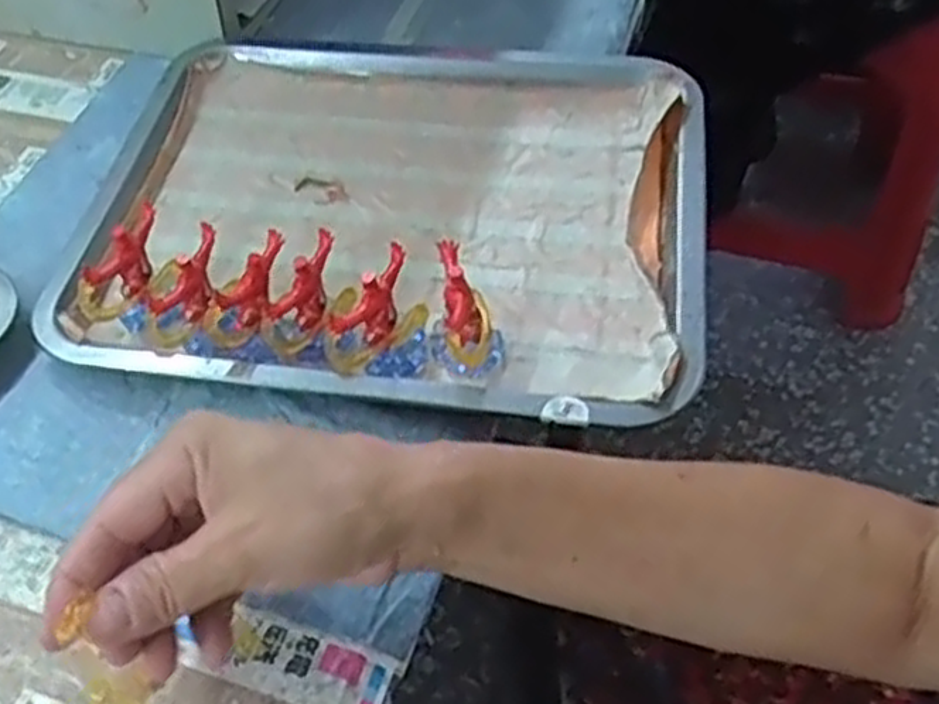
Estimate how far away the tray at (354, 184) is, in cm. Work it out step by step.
Endpoints: (35, 301), (703, 327)
True size ≈ 35.0 cm
Size in the image = √((703 - 35)² + (327 - 301)²) = 669 px
Focal length ≈ 1000 px
Depth = focal length · true size / size in the image = 1000 · 35.0 / 669 = 52.3 cm
